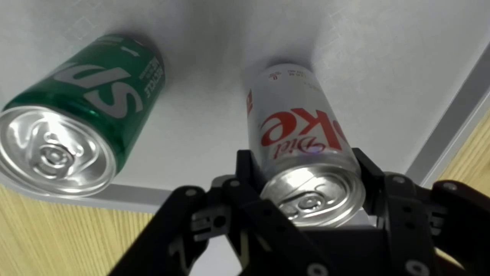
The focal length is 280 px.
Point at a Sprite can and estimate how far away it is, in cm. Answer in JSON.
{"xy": [72, 121], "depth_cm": 12.0}
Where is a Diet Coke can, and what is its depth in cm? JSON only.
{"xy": [303, 154], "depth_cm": 12.9}
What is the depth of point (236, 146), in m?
0.258
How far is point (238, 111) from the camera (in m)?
0.238
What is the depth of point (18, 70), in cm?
21.5
